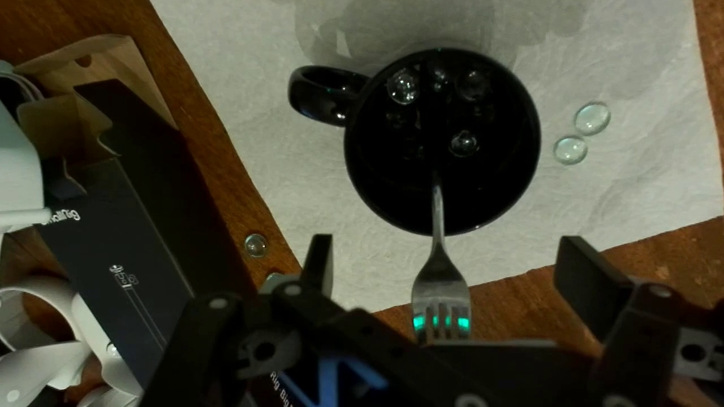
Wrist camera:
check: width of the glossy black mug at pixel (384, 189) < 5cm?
No

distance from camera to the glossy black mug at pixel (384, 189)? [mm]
The depth is 199mm.

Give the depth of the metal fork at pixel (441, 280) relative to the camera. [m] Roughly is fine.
The metal fork at pixel (441, 280) sits about 0.17m away.

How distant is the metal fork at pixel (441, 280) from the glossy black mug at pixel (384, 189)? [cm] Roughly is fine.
Looks like 5cm.

